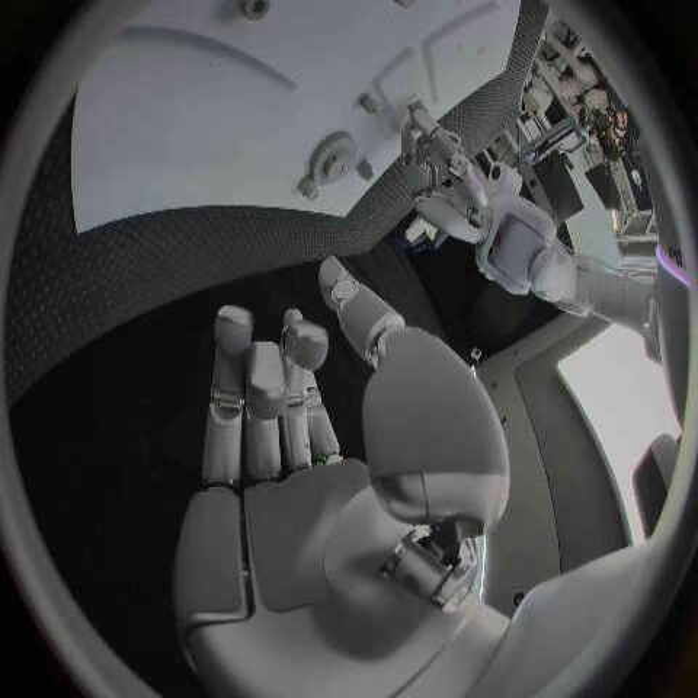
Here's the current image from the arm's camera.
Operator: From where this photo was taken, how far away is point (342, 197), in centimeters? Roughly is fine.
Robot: 29 cm.
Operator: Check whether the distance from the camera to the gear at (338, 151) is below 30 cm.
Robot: Yes.
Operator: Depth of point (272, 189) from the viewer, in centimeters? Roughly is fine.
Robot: 18 cm.
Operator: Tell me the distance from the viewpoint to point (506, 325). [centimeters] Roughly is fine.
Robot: 309 cm.
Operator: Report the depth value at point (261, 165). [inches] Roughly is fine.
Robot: 6 in.
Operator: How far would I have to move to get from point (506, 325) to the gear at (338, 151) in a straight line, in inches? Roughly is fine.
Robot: 172 in.
